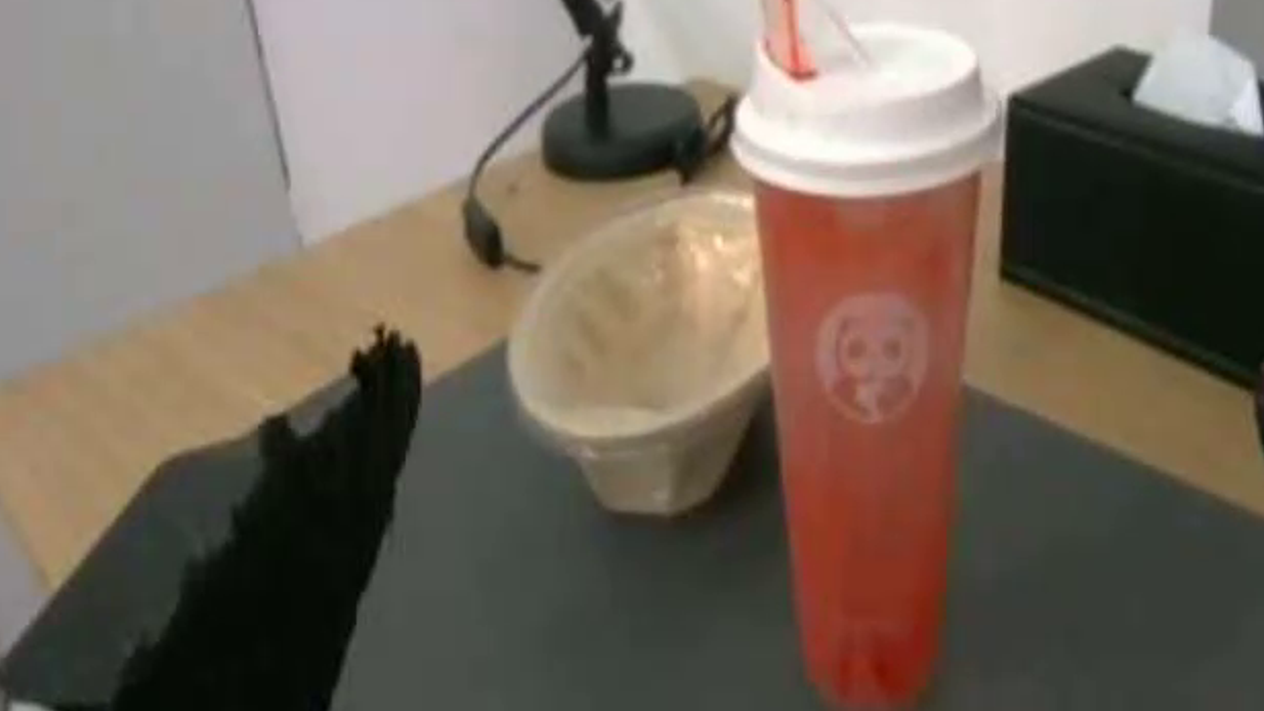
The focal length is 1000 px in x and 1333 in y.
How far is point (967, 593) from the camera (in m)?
0.441
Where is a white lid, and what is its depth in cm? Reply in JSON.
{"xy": [904, 119], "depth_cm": 29.4}
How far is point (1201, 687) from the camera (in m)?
0.394
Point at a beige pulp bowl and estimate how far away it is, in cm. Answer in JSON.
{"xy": [638, 341], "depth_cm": 54.8}
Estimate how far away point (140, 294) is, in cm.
107.7
